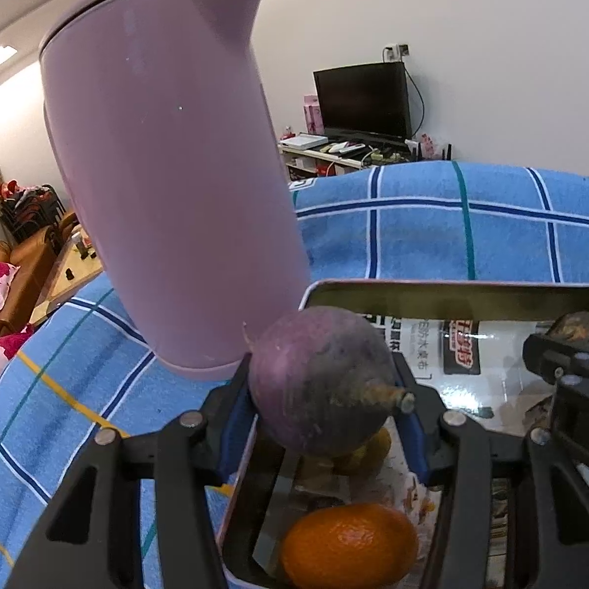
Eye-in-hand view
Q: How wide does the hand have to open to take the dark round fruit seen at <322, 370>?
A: About 4.6 centimetres.
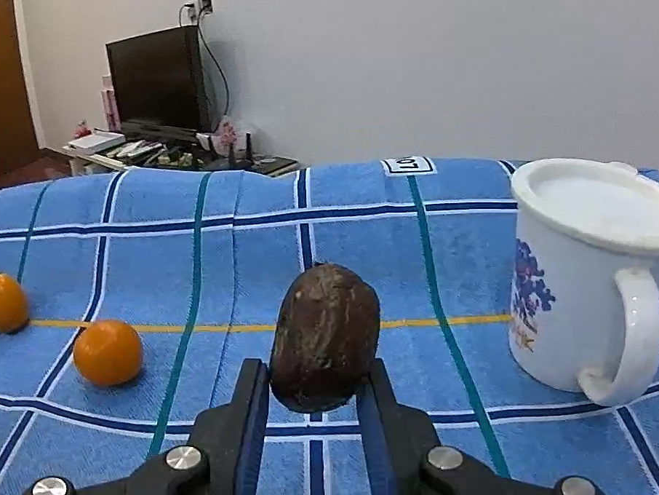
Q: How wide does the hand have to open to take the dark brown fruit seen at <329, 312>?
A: About 2.5 centimetres.
